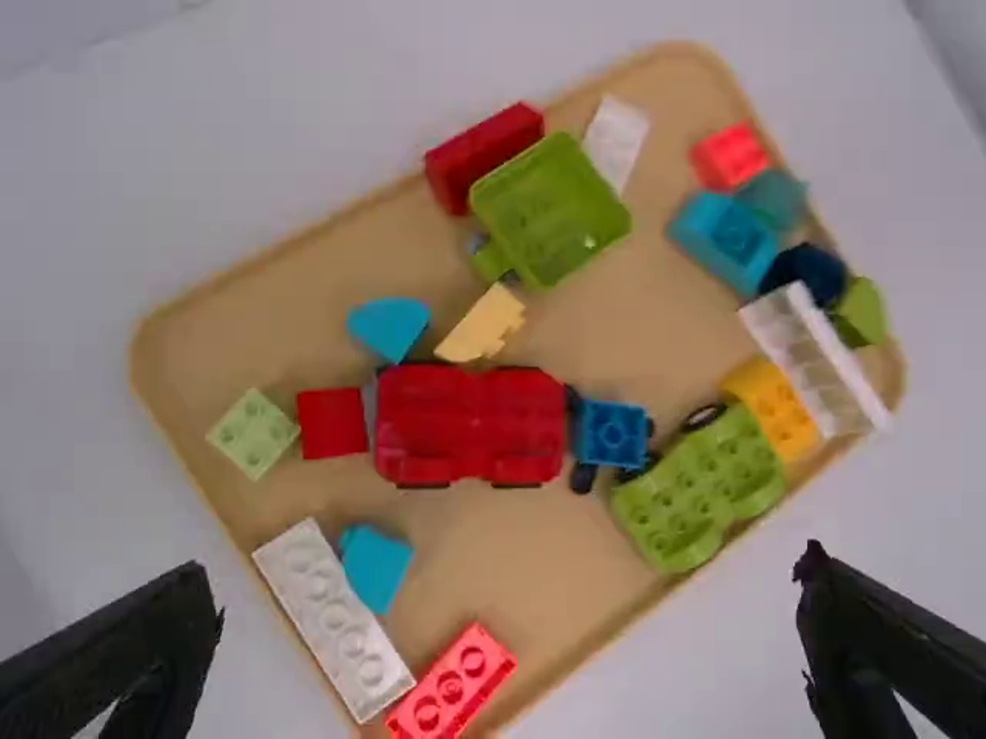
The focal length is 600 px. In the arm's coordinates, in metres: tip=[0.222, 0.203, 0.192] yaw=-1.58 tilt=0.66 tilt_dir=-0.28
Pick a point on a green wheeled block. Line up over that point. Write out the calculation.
Green wheeled block: pixel (697, 490)
Where the gripper would land: (419, 517)
Gap right in the image ≈ 0.145 m
Gap up in the image ≈ 0.013 m
Image right, in the arm's axes = (cos(yaw), sin(yaw)) = (cos(-1.58), sin(-1.58)) = (-0.009, -1.000)
Image up, in the arm's axes = (-sin(yaw), cos(yaw)) = (1.000, -0.009)
Move = gap right × image right + gap up × image up = 0.145 × (-0.009, -1.000) + 0.013 × (1.000, -0.009) = (0.012, -0.145) m
Goal = tip + move = (0.222, 0.203) + (0.012, -0.145) = (0.234, 0.058) m
Length of the move = √(0.012² + (-0.145)²) = 0.145 m
Lined up before moving (within 0.02 m)? 0.145 ≥ 0.02, so no
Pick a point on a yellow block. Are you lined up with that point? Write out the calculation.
Yellow block: pixel (771, 407)
Where the gripper would land: (419, 517)
Gap right in the image ≈ 0.195 m
Gap up in the image ≈ 0.060 m
Image right, in the arm's axes = (cos(yaw), sin(yaw)) = (cos(-1.58), sin(-1.58)) = (-0.009, -1.000)
Image up, in the arm's axes = (-sin(yaw), cos(yaw)) = (1.000, -0.009)
Move = gap right × image right + gap up × image up = 0.195 × (-0.009, -1.000) + 0.060 × (1.000, -0.009) = (0.058, -0.196) m
Goal = tip + move = (0.222, 0.203) + (0.058, -0.196) = (0.280, 0.007) m
Length of the move = √(0.058² + (-0.196)²) = 0.204 m
Lined up (within 0.02 m)? 0.204 ≥ 0.02, so no
